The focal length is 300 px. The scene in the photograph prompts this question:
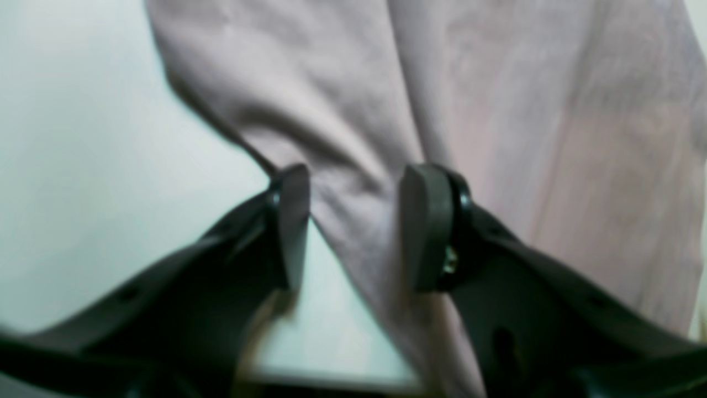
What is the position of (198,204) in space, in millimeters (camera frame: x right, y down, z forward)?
(-57, 1, 106)

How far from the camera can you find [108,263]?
0.098 meters

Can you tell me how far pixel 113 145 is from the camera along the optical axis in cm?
9.9

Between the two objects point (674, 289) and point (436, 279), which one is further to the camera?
point (674, 289)

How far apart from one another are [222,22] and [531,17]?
0.452ft

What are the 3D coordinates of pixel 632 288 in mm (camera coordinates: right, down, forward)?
(140, 44, 152)

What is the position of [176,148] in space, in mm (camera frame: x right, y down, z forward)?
(-64, -19, 105)

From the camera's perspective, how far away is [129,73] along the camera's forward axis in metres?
0.100

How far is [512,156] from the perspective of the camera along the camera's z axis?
142 millimetres

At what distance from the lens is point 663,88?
160 millimetres

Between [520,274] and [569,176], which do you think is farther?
[569,176]

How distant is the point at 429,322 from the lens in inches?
4.81

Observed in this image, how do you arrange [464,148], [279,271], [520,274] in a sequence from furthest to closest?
[464,148]
[279,271]
[520,274]

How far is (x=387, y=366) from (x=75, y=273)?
11.6 cm

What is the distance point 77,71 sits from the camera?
0.315 ft

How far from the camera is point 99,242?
9.7 centimetres

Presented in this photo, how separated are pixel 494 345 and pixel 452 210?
0.036 metres

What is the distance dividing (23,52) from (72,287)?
0.076m

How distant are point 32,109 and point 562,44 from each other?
0.216m

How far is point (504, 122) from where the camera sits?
0.470 feet

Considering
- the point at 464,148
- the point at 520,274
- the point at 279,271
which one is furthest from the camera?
the point at 464,148

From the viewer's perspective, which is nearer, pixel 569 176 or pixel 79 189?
pixel 79 189

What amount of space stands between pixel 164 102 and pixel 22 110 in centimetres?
4.0
